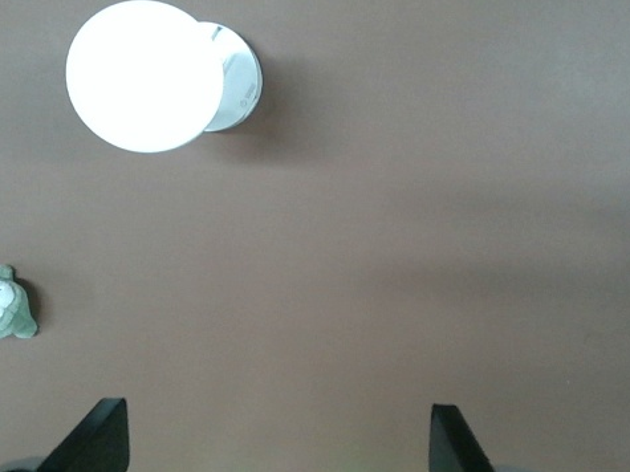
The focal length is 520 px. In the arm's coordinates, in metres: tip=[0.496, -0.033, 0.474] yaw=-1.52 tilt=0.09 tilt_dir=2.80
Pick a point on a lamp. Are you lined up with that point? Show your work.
Lamp: pixel (158, 77)
Where the gripper would land: (317, 222)
Error right in the picture: about -0.113 m
Error up in the picture: about 0.147 m
Picture right, in the arm's axes = (cos(yaw), sin(yaw)) = (cos(-1.52), sin(-1.52)) = (0.051, -0.999)
Picture up, in the arm's axes = (-sin(yaw), cos(yaw)) = (0.999, 0.051)
Move = error right * picture right + error up * picture up = -0.113 * (0.051, -0.999) + 0.147 * (0.999, 0.051) = (0.141, 0.120) m
Target = tip + move = (0.496, -0.033) + (0.141, 0.120) = (0.637, 0.087) m
Distance to move = sqrt(0.141^2 + 0.120^2) = 0.185 m
Lined up (within 0.02 m)? 0.185 >= 0.02, so no
